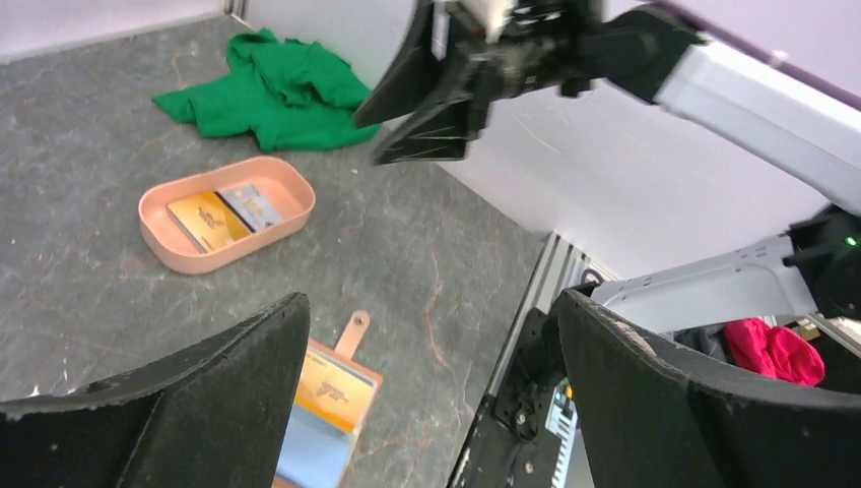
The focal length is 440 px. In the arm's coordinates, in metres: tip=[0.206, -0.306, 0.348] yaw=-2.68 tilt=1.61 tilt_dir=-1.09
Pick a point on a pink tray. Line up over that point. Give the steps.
Pink tray: at (194, 260)
Where the gripper would land: below the image
Gap right in the image ≈ -0.131 m
Gap up in the image ≈ 0.198 m
Image right, in the arm's axes = (cos(yaw), sin(yaw)) = (cos(-2.68), sin(-2.68)) = (-0.895, -0.445)
Image up, in the arm's axes = (-sin(yaw), cos(yaw)) = (0.445, -0.895)
Move = gap right * image right + gap up * image up = -0.131 * (-0.895, -0.445) + 0.198 * (0.445, -0.895) = (0.205, -0.119) m
Target = tip + move = (0.206, -0.306) + (0.205, -0.119) = (0.411, -0.425) m
Distance to move = sqrt(0.205^2 + (-0.119)^2) = 0.237 m
Lined up already (within 0.02 m)? 0.237 >= 0.02, so no
